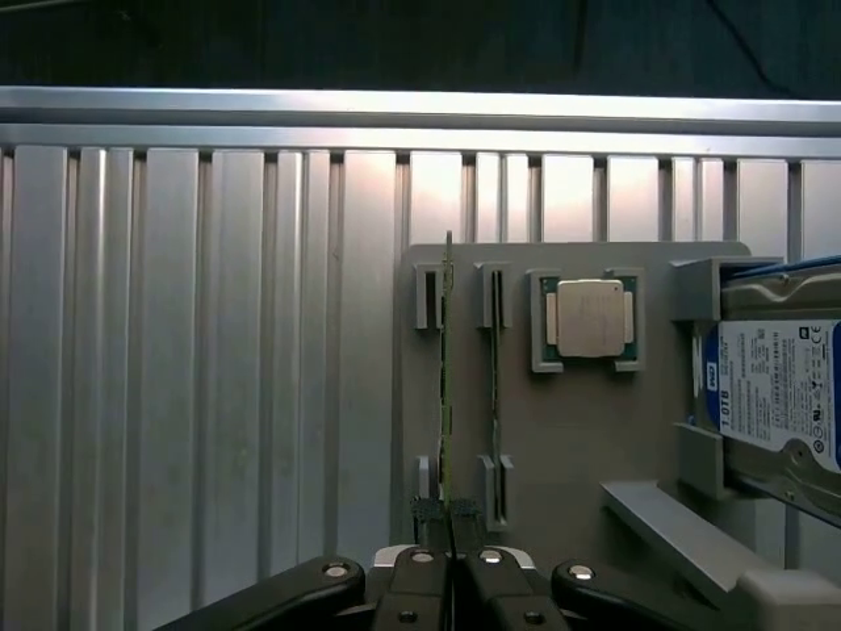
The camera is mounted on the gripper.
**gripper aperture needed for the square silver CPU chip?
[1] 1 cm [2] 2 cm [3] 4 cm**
[3] 4 cm

